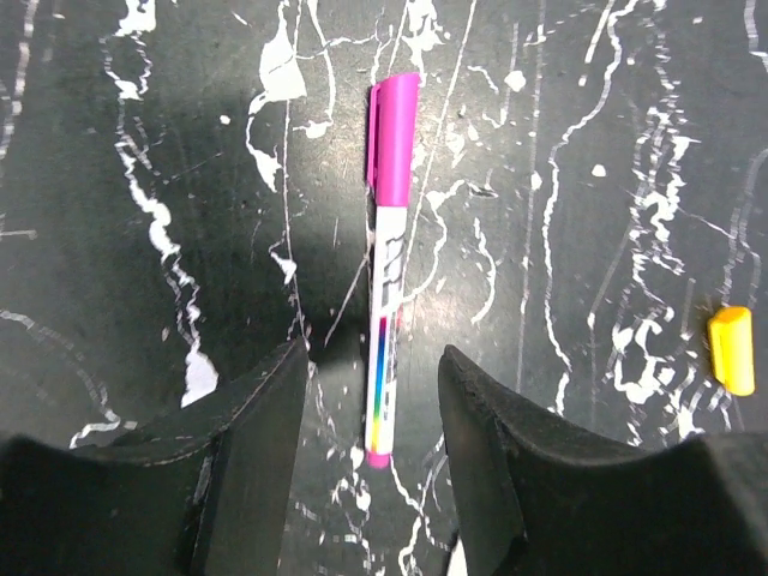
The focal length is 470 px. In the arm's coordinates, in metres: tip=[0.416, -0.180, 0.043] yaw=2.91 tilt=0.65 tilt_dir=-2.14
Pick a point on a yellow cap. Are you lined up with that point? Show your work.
Yellow cap: pixel (729, 324)
Spot straight below the gripper: (354, 324)
Error right in the picture ≈ 0.164 m
Error up in the picture ≈ -0.010 m
Picture right, in the arm's axes = (cos(yaw), sin(yaw)) = (cos(2.91), sin(2.91)) = (-0.973, 0.230)
Picture up, in the arm's axes = (-sin(yaw), cos(yaw)) = (-0.230, -0.973)
Move = error right * picture right + error up * picture up = 0.164 * (-0.973, 0.230) + (-0.010) * (-0.230, -0.973) = (-0.157, 0.047) m
Target = tip + move = (0.416, -0.180) + (-0.157, 0.047) = (0.259, -0.133) m
Distance to move = sqrt((-0.157)^2 + 0.047^2) = 0.164 m
Lined up (within 0.02 m)? 0.164 >= 0.02, so no
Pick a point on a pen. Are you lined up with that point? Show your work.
Pen: pixel (396, 95)
Spot straight below the gripper: (354, 324)
Error right in the picture ≈ 0.011 m
Error up in the picture ≈ 0.078 m
Picture right, in the arm's axes = (cos(yaw), sin(yaw)) = (cos(2.91), sin(2.91)) = (-0.973, 0.230)
Picture up, in the arm's axes = (-sin(yaw), cos(yaw)) = (-0.230, -0.973)
Move = error right * picture right + error up * picture up = 0.011 * (-0.973, 0.230) + 0.078 * (-0.230, -0.973) = (-0.029, -0.073) m
Target = tip + move = (0.416, -0.180) + (-0.029, -0.073) = (0.387, -0.253) m
Distance to move = sqrt((-0.029)^2 + (-0.073)^2) = 0.079 m
Lined up (within 0.02 m)? 0.079 >= 0.02, so no
